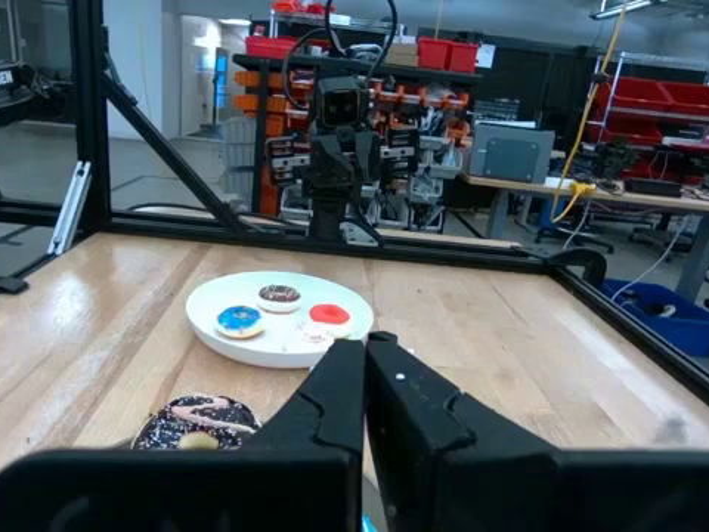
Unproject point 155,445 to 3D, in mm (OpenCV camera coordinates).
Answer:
(-112, 101, 259)

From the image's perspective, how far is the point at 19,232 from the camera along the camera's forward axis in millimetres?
2772

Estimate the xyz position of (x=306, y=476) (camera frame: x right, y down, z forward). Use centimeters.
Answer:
(-0.4, 1.6, 3.5)

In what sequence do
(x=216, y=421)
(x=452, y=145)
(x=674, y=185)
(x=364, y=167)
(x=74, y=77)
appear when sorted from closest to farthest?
(x=216, y=421)
(x=364, y=167)
(x=74, y=77)
(x=452, y=145)
(x=674, y=185)

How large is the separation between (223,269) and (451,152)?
5.848 feet

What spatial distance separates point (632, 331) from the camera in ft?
1.921

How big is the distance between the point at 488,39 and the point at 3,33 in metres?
3.983

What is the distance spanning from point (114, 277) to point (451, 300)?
419 millimetres

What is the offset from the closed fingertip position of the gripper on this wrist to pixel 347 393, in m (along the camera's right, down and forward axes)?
(-0.003, 0.001, -0.035)

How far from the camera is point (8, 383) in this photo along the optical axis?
348 millimetres

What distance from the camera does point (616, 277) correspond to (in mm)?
3195

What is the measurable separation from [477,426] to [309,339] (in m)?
0.398

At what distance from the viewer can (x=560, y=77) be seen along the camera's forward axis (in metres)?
3.719

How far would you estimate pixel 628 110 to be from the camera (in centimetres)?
371.8

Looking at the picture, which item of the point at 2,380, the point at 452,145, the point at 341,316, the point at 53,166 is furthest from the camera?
the point at 53,166

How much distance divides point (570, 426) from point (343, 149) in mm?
370

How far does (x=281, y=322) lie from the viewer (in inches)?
19.08

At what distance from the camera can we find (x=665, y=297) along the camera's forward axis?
2.598 m

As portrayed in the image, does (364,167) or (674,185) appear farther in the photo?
(674,185)

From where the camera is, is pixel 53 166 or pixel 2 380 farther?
pixel 53 166

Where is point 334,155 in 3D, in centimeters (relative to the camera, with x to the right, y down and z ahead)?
(-2.4, -12.8, 55.7)

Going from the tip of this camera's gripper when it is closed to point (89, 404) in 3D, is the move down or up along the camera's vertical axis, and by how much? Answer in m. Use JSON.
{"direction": "down", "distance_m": 0.085}

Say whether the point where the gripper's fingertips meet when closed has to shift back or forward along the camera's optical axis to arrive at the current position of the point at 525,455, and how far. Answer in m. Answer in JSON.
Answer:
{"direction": "back", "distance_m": 0.067}

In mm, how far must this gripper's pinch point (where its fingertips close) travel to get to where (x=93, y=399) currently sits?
320

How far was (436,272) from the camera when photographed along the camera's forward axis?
2.331 ft

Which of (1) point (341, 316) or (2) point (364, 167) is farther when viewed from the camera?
(2) point (364, 167)

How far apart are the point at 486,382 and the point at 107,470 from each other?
1.475 ft
